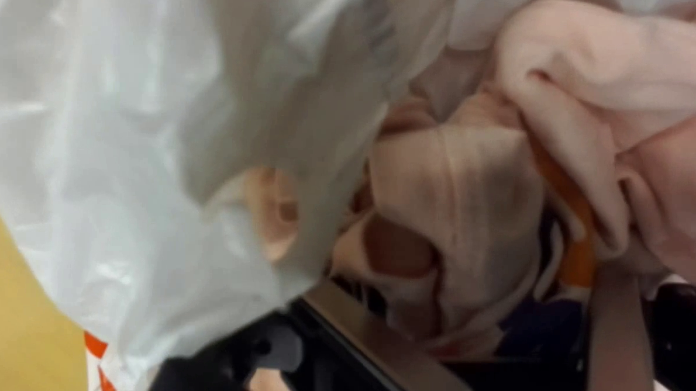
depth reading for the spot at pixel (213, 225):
8.7 cm
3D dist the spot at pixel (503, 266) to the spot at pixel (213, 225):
7.0 cm
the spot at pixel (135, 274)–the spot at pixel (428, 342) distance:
7.3 cm
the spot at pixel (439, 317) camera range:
11.3 cm
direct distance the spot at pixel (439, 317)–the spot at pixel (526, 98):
6.1 cm
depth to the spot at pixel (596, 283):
11.3 cm
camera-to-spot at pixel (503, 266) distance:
10.7 cm
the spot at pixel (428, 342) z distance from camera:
11.2 cm
